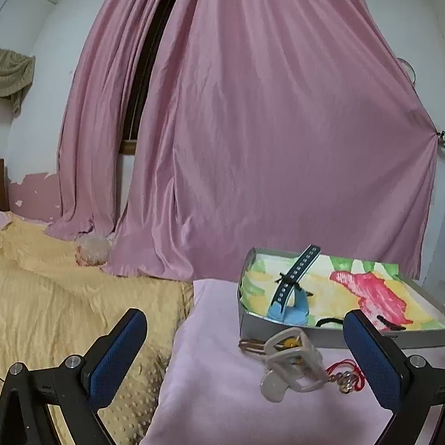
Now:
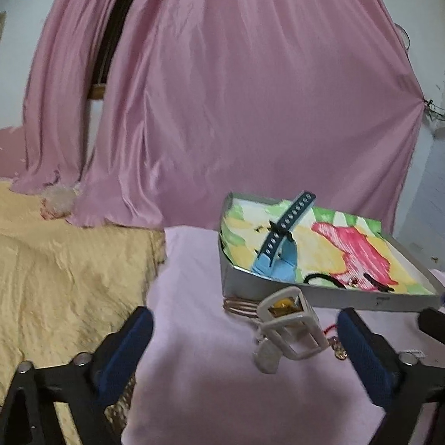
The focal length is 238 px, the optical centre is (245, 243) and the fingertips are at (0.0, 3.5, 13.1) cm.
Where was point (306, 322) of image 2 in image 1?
[304, 355]
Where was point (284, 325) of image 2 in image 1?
[288, 360]
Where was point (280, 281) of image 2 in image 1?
[290, 324]
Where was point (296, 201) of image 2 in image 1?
[303, 254]
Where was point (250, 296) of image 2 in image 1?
[263, 338]
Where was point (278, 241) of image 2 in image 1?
[288, 290]
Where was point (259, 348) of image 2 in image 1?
[264, 379]
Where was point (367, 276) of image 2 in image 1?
[380, 318]
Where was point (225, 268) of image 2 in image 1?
[241, 315]
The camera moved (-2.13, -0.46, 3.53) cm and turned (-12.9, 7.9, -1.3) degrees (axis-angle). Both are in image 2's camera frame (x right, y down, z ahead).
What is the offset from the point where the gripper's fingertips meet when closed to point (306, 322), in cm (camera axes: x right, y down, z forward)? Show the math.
Same point in image 1: (304, 355)
Lens distortion: large, but it mostly cancels out here
With the camera's turn undone = (304, 355) rotated by (12.9, -7.9, 1.3) degrees = (265, 294)
Parallax in x = 265 - 306 = -41 px
Pixels from centre = 265 - 245 = 20 px
Depth = (focal length × move right - pixels from centre × move ahead) / parallax = (238 × (-2.13) - 20 × 3.53) / (-41) = (-506.94 - 70.6) / (-41) = -577.54 / (-41) = 14.1 cm
Right of the camera ≈ 3.9 cm
Down from the camera ≈ 4.9 cm
From the fingertips = (right, down, depth) - fingertips = (3.9, 4.9, 14.1) - (0.0, 3.5, 13.1) = (3.9, 1.4, 1.0) cm
Between the fingers? maybe
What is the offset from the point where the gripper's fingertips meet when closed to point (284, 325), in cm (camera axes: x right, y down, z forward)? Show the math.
Same point in image 1: (288, 360)
Lens distortion: large, but it mostly cancels out here
With the camera's turn undone = (288, 360) rotated by (12.9, -7.9, 1.3) degrees = (251, 298)
Parallax in x = 251 - 284 = -33 px
Pixels from centre = 251 - 245 = 6 px
Depth = (focal length × move right - pixels from centre × move ahead) / parallax = (238 × (-2.13) - 6 × 3.53) / (-33) = (-506.94 - 21.18) / (-33) = -528.12 / (-33) = 16.0 cm
Right of the camera ≈ 2.7 cm
Down from the camera ≈ 5.8 cm
From the fingertips = (right, down, depth) - fingertips = (2.7, 5.8, 16.0) - (0.0, 3.5, 13.1) = (2.7, 2.3, 2.9) cm
Between the fingers? no
